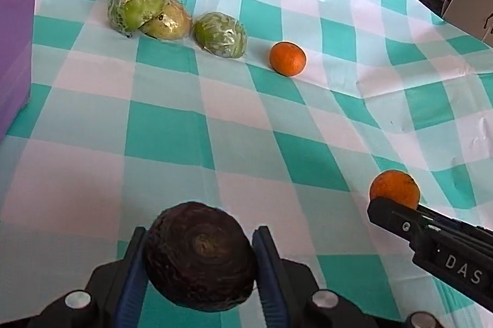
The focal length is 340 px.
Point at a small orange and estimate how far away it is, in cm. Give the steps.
Pixel: (287, 61)
Edge pixels: (270, 50), (304, 67)
Size in pixels = sqrt((304 - 270)^2 + (67 - 50)^2) = 38 px
Real size ≈ 4.1 cm
Depth = focal length * real size / size in pixels = 340 * 4.1 / 38 = 36.7 cm
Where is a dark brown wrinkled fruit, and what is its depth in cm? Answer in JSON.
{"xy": [197, 254], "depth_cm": 10.4}
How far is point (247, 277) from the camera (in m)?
0.10
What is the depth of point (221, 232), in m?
0.11
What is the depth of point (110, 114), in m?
0.21
